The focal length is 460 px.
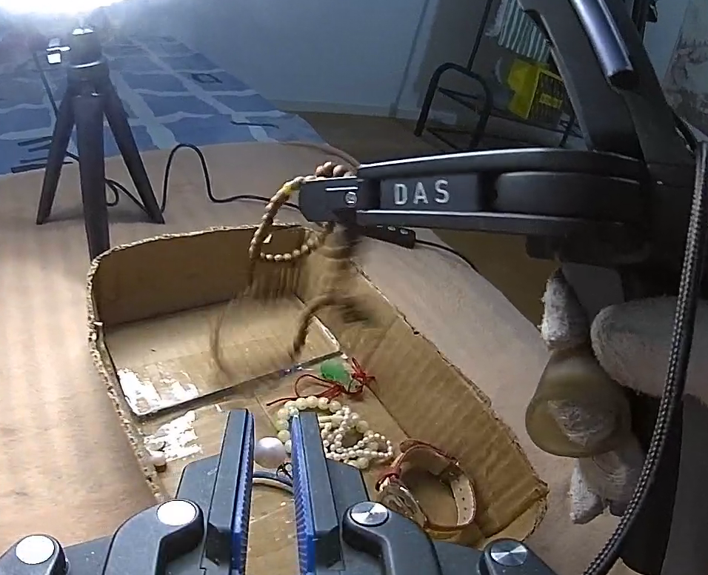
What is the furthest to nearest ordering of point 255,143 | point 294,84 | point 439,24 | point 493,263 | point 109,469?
point 439,24 > point 294,84 > point 493,263 > point 255,143 > point 109,469

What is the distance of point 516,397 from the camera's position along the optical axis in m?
0.36

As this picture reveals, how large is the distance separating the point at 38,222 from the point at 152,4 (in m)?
1.31

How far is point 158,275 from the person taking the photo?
28.3cm

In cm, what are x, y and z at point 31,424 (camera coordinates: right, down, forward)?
(-18.6, 8.0, 20.9)

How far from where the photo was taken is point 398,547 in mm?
68

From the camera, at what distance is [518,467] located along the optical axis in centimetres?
22.7

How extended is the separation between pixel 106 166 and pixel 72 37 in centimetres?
24.4

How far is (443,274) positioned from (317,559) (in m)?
0.41

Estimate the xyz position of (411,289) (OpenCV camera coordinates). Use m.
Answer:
(0.054, 0.001, 0.426)

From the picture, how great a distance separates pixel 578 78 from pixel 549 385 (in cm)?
8.4

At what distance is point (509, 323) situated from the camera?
0.44m

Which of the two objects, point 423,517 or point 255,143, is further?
point 255,143

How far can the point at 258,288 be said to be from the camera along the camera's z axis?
1.139 ft

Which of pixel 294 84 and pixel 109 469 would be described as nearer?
pixel 109 469

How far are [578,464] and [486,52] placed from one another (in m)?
2.33

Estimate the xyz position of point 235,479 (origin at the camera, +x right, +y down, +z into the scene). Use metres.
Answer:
(-0.023, 0.039, 0.085)

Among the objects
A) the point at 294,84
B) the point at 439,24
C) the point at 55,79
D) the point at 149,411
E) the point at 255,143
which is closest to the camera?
the point at 149,411

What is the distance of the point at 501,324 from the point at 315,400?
22.7 centimetres

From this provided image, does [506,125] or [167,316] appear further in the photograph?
[506,125]

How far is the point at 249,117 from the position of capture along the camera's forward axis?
0.73 meters

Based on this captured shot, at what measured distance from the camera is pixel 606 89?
0.09 m

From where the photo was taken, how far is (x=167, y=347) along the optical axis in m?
0.28
